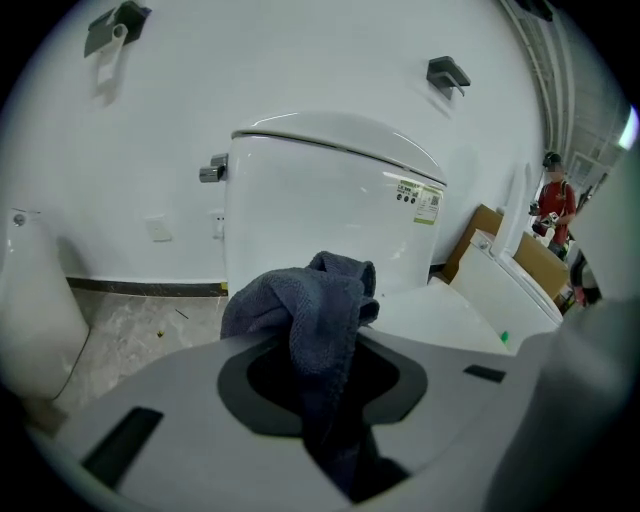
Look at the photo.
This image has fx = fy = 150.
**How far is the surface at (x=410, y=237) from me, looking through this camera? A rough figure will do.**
Roughly 10 in

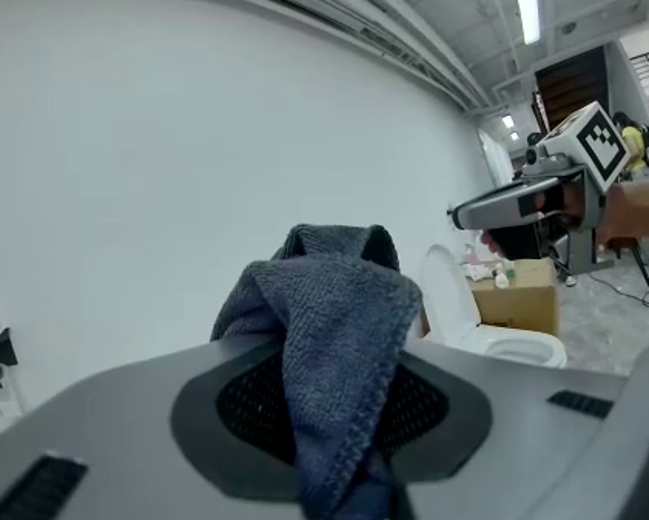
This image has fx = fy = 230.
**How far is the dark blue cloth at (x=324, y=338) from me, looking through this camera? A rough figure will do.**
Roughly 3 in

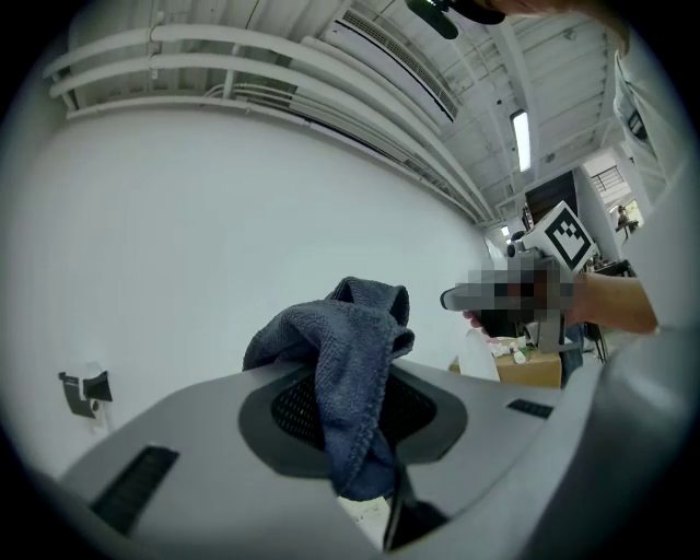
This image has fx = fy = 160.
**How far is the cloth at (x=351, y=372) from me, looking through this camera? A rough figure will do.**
Roughly 3 in

